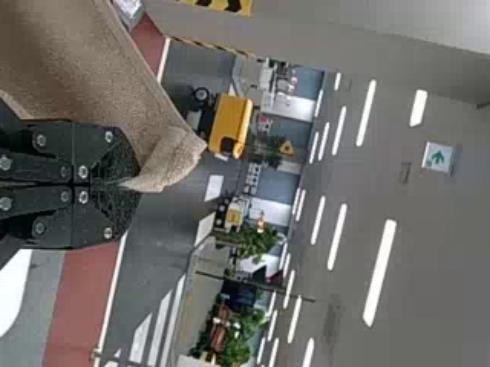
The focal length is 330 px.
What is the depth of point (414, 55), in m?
2.165
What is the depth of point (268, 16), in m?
2.064
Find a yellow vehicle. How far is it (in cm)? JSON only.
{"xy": [227, 110], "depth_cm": 405.8}
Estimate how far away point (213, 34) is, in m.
2.536
